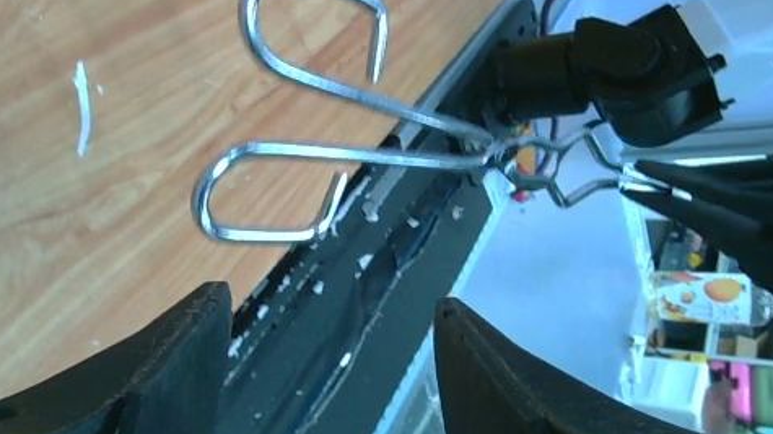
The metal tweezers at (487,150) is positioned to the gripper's right.
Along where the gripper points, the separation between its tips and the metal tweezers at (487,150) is 27.0cm.
